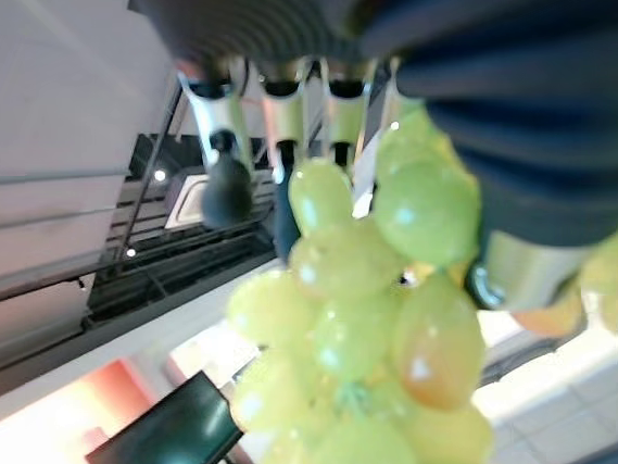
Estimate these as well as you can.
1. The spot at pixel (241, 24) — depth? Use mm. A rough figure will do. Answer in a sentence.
From the look of it, the spot at pixel (241, 24) is 73 millimetres from the camera.
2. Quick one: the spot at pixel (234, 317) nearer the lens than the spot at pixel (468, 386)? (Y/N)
N
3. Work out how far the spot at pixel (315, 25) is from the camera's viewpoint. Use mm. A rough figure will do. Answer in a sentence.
The range from the camera to the spot at pixel (315, 25) is 70 millimetres.
